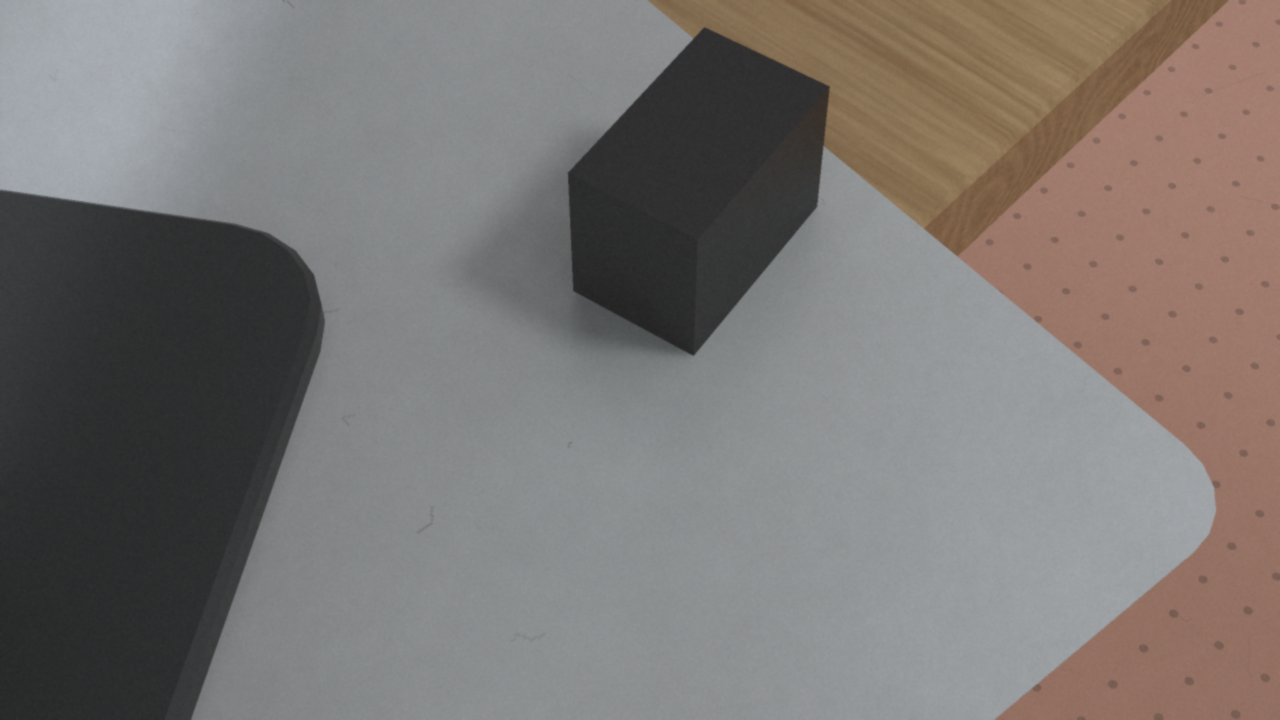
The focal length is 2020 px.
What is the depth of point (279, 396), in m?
0.402
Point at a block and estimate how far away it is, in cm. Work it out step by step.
Pixel: (696, 189)
Endpoints: (598, 303), (792, 69)
Size in the image = √((792 - 598)² + (303 - 69)²) = 304 px
Real size ≈ 6.3 cm
Depth = focal length · real size / size in the image = 2020 · 6.3 / 304 = 41.9 cm
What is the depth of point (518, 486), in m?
0.402
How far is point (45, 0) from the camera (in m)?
0.484
